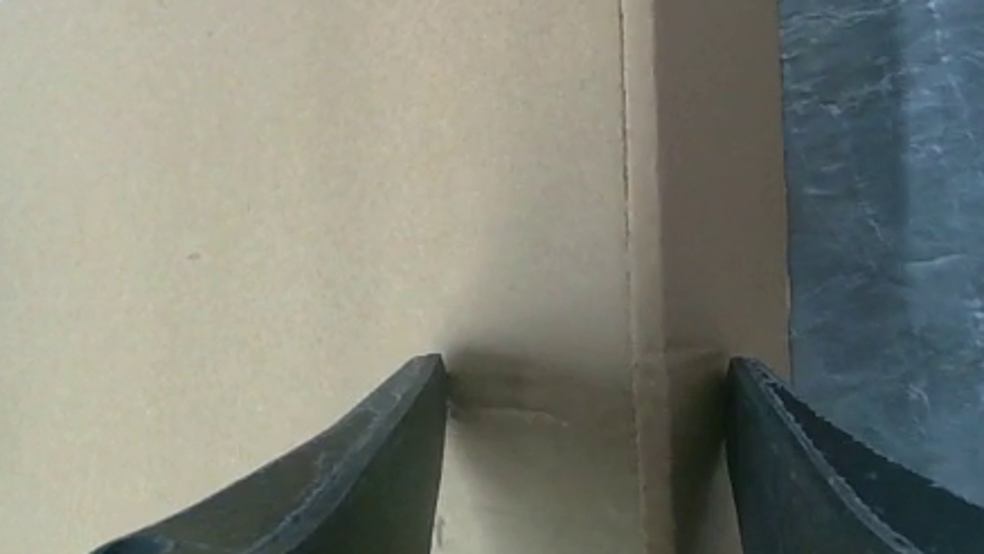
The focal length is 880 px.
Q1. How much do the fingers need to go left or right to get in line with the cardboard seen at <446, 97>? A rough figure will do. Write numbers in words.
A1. Left one inch

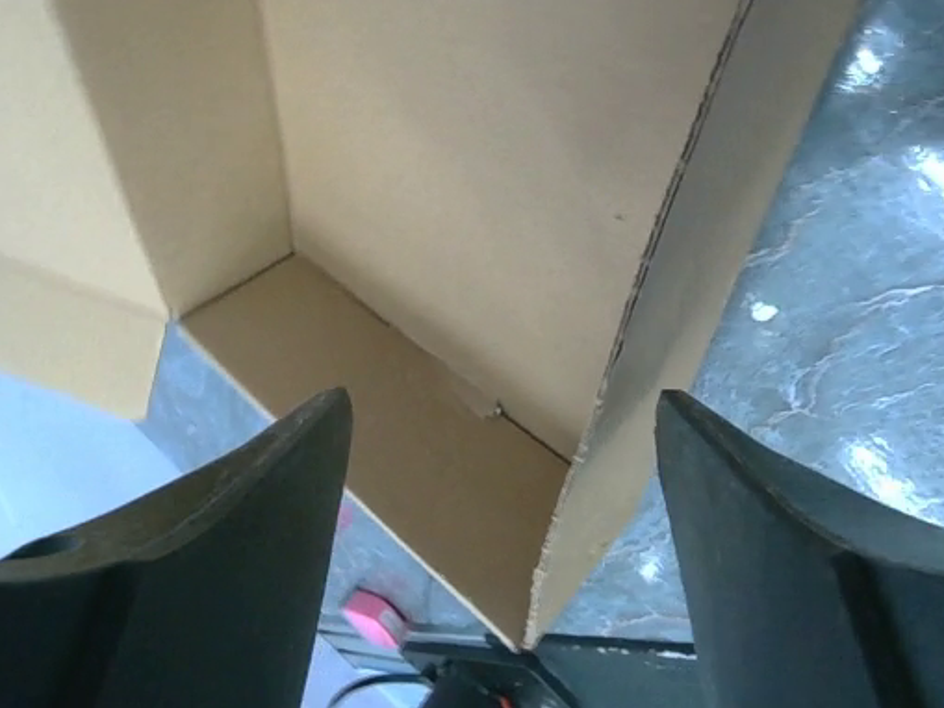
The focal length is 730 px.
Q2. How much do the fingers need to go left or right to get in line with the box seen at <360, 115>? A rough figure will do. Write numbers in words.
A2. Left two inches

